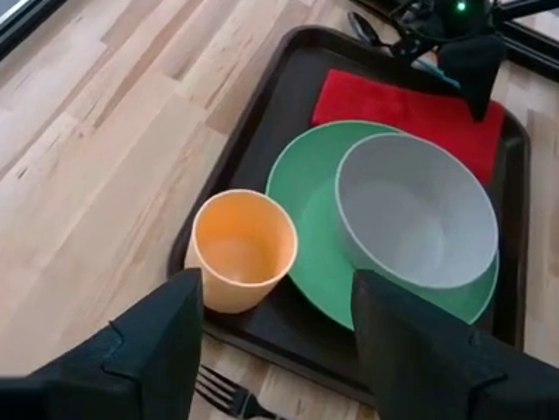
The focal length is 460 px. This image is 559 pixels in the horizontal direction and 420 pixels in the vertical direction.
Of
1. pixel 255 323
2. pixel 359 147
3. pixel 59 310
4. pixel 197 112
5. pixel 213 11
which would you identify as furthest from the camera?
pixel 213 11

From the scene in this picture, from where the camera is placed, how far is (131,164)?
47.3cm

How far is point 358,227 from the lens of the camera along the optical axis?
0.493 metres

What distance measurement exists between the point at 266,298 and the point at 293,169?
142 millimetres

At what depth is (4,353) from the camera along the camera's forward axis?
0.353 m

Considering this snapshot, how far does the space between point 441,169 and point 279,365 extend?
0.270 meters

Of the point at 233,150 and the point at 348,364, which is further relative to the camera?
the point at 233,150

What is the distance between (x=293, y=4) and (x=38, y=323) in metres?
0.554

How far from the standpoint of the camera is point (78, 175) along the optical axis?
449mm

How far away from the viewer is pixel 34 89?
1.587ft

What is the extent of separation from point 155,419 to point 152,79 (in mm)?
523

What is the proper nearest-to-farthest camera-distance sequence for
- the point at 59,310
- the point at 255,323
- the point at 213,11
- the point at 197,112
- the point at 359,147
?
the point at 59,310, the point at 255,323, the point at 359,147, the point at 197,112, the point at 213,11

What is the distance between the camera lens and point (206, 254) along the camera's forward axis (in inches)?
16.97

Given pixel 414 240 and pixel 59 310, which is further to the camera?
pixel 414 240

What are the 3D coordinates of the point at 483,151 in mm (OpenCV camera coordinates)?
(259, -75, 605)

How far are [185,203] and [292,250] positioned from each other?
0.151m

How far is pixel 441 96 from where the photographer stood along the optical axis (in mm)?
639

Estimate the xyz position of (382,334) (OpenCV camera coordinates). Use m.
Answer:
(0.020, 0.024, 0.089)

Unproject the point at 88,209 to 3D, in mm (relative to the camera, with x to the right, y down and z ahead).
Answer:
(-189, -1, 434)

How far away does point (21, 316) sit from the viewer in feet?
1.216

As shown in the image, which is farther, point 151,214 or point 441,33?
point 441,33

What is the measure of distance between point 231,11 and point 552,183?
494mm

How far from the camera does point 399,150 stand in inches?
19.76
